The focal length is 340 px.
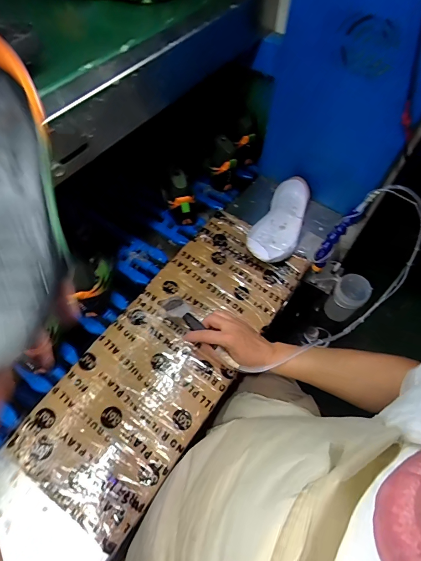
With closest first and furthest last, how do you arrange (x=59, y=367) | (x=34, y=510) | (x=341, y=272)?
1. (x=34, y=510)
2. (x=59, y=367)
3. (x=341, y=272)

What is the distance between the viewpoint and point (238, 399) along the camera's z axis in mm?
627

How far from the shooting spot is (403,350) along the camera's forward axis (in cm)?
157.4

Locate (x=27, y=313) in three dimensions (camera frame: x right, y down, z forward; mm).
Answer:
(-137, 25, 256)

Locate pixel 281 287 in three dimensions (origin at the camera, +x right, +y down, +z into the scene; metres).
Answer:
(0.148, 0.014, 0.707)

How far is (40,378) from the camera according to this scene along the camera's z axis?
2.057 feet

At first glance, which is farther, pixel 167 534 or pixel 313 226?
pixel 313 226

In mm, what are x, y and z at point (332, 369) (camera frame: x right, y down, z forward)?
(186, 135, 520)

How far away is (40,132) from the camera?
30.5 cm

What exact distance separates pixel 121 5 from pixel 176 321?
524 millimetres

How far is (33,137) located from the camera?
0.29 m

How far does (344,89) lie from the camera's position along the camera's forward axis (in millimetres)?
659

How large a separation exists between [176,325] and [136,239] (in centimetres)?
26.6

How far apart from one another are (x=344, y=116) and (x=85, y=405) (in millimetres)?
794

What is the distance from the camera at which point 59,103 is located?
0.39 metres

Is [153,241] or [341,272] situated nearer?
[341,272]

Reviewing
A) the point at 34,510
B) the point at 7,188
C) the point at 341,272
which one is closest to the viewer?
the point at 7,188

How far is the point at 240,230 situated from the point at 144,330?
0.31 meters

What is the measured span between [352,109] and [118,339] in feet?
2.25

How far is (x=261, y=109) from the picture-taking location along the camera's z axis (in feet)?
2.66

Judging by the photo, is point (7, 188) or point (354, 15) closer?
point (7, 188)

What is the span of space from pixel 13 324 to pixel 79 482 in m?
0.38

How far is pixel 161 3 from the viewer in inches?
21.16
